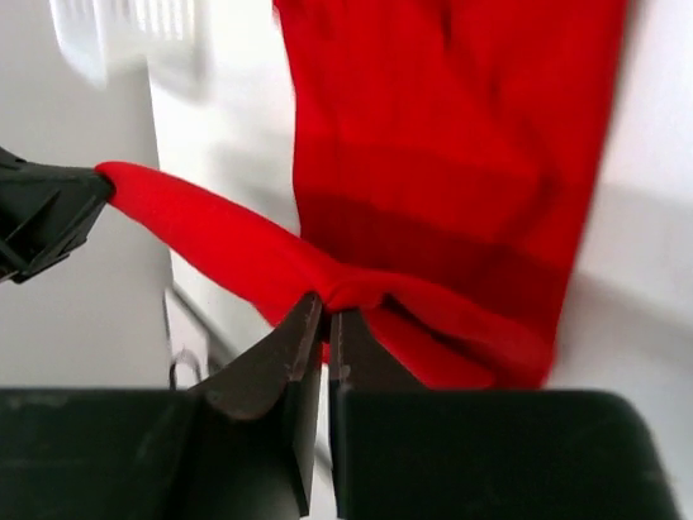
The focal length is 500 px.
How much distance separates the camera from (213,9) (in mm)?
491

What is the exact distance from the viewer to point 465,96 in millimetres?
242

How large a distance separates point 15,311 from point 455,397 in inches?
34.30

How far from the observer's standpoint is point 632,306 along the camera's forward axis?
214 millimetres

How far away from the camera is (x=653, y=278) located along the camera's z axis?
20.5 centimetres

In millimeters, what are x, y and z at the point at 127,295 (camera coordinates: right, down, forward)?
(-364, 59, 824)

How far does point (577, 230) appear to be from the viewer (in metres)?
0.220

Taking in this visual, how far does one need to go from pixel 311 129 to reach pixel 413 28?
0.120 m

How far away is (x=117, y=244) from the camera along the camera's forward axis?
77.7 cm

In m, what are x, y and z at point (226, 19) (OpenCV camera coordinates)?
(-0.117, -0.235, 0.477)

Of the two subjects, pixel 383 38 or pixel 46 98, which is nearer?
pixel 383 38

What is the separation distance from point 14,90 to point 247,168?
373mm

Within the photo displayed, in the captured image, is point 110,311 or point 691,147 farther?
point 110,311

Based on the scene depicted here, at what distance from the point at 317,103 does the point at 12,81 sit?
1.664ft

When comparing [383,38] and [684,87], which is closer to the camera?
[684,87]

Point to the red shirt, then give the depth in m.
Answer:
[451,129], 0.256 m

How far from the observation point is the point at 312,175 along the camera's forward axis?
370mm

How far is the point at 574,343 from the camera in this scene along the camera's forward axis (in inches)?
9.46
